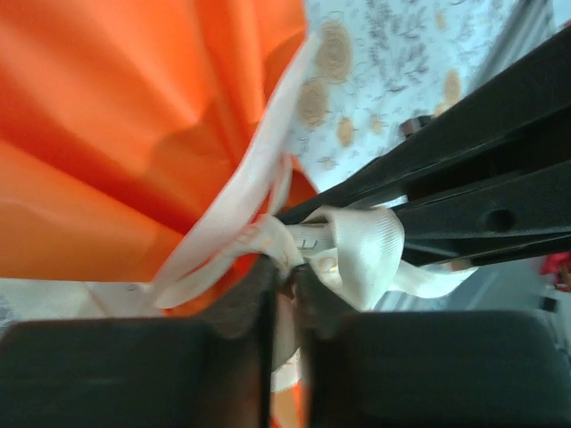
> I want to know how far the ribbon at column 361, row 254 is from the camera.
120 mm
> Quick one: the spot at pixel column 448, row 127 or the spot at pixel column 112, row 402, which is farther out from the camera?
the spot at pixel column 448, row 127
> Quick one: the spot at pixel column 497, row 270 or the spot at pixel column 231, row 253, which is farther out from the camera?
the spot at pixel column 497, row 270
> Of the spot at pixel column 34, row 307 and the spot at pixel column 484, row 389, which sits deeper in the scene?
the spot at pixel column 34, row 307
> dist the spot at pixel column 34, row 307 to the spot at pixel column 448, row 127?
176 mm
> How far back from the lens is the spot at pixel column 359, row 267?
121 mm
